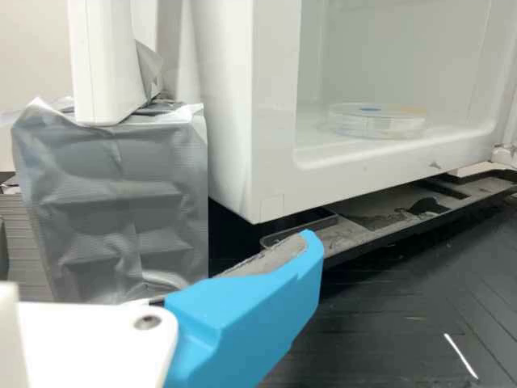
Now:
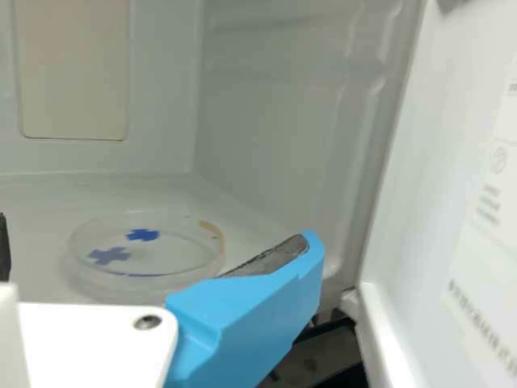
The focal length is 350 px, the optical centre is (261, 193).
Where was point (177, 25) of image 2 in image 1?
out of view
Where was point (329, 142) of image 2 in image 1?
[480, 33]
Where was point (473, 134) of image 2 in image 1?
out of view
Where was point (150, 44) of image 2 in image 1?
out of view
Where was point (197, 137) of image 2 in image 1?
[322, 66]
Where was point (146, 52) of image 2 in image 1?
out of view
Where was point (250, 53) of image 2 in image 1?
out of view
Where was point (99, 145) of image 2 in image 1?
hidden
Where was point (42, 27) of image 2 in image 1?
out of view
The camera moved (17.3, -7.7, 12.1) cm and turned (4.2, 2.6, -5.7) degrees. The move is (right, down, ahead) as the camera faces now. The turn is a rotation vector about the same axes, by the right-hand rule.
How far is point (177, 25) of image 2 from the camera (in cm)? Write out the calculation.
Same point in image 1: out of view, so can't triangulate
Estimated depth ≈ 39.8 cm
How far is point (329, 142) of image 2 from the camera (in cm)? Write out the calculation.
Same point in image 1: (480, 33)
Lens distortion: small
With the camera's turn undone = (480, 33) rotated by (-4.2, -2.6, 5.7) degrees = (466, 87)
Disparity in x = 466 - 329 = 137 px
Pixels from centre = 466 - 261 = 205 px
Depth = (focal length · move right - pixels from centre · move ahead) / disparity = (350 · 17.3 - 205 · 12.1) / 137 = (6055 - 2480.5) / 137 = 3574.5 / 137 = 26.1 cm
